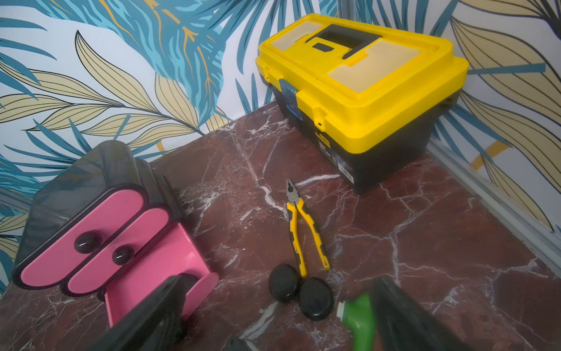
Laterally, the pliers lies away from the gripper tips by 1.4 in to the right.
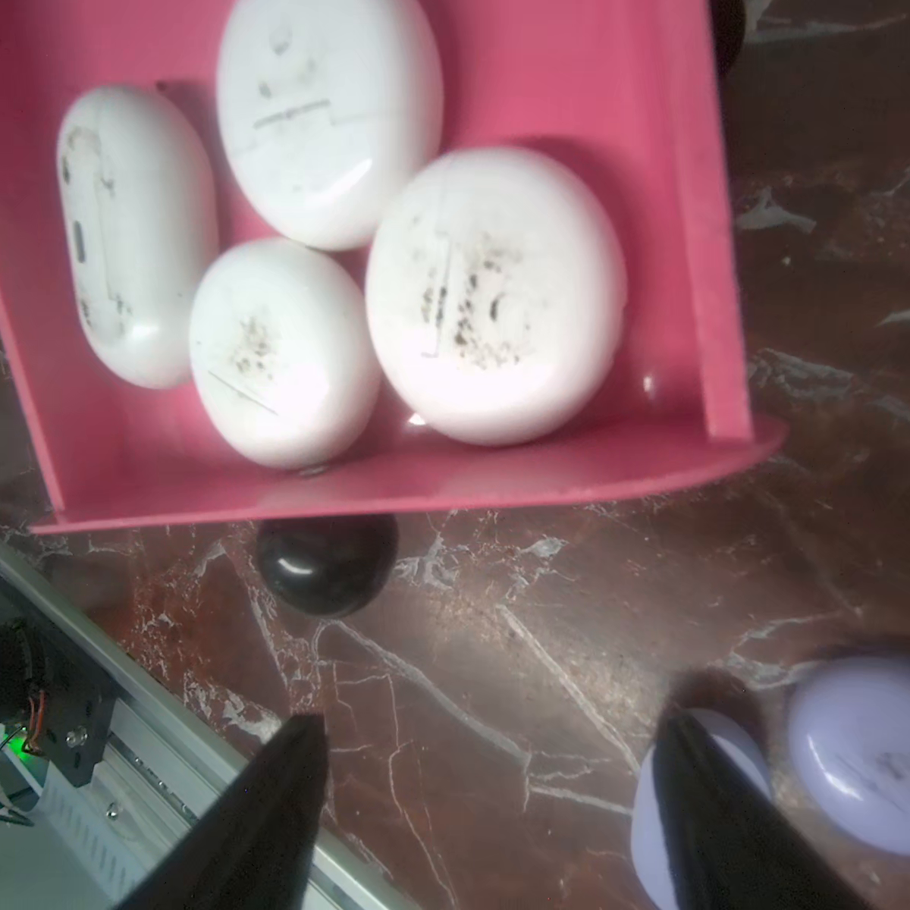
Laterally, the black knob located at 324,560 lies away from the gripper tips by 1.3 in to the left.
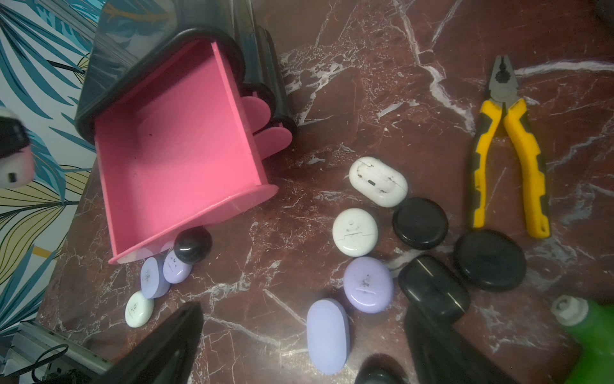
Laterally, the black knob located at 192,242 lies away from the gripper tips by 3.6 in to the left.
